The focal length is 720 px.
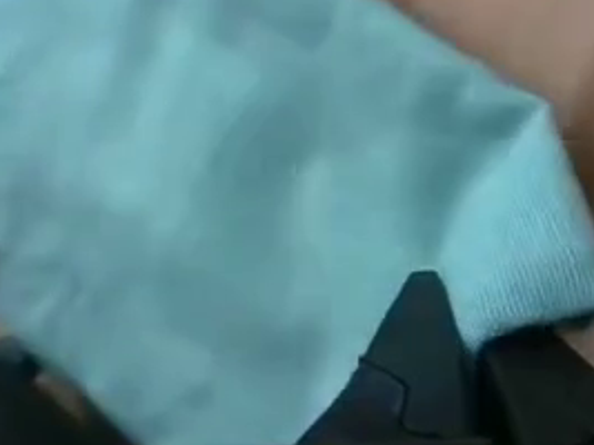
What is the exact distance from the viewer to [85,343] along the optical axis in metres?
0.170

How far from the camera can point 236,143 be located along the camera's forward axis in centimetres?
14.0

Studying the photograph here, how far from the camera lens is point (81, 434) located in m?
0.171

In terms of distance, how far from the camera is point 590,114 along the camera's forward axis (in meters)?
0.105

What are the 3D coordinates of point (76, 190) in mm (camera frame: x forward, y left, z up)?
(166, 47, 7)

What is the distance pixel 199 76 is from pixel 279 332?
0.170ft

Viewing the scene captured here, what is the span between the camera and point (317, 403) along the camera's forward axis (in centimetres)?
13.8

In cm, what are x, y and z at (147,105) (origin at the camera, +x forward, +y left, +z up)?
(15.2, 3.0, 2.4)

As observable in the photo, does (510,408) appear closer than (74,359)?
Yes

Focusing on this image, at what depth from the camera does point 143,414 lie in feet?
0.529

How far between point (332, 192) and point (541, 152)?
0.040 m

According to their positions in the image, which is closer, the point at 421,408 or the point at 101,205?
the point at 421,408

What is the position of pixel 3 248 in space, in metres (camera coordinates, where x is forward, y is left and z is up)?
(0.181, 0.068, -0.006)

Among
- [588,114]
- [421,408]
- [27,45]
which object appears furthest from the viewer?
[27,45]

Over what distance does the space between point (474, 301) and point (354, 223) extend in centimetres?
3.8

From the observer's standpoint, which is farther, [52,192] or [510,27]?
[52,192]

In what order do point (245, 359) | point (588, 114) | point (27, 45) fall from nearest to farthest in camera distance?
point (588, 114) < point (245, 359) < point (27, 45)

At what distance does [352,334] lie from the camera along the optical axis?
13.1 centimetres

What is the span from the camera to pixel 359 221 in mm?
127

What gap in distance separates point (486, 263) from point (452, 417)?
42 mm

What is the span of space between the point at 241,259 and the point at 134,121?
3.7 cm

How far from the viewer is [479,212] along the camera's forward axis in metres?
0.111

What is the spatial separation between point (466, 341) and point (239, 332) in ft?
0.233
